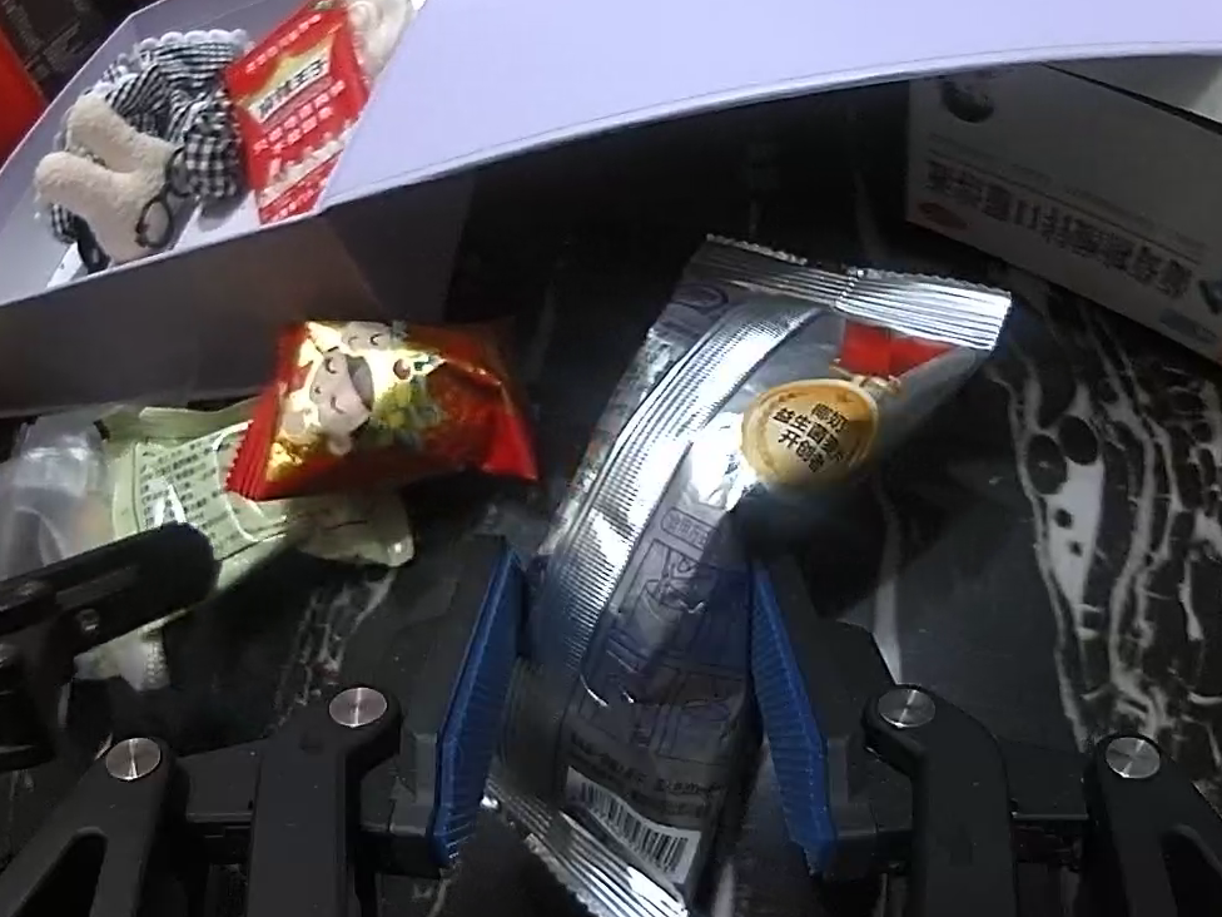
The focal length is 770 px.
**Question:** Work out how far the red snack packet at pixel (x=367, y=407) is from the camera's viewpoint. Report lengths in centimeters. Tell me briefly.
**Answer:** Looks like 15.2cm.

**Question:** I'm about to grab the red snack packet at pixel (x=367, y=407). How wide is it (centimeters)? Tell me briefly.
**Answer:** I'd say 3.5cm.

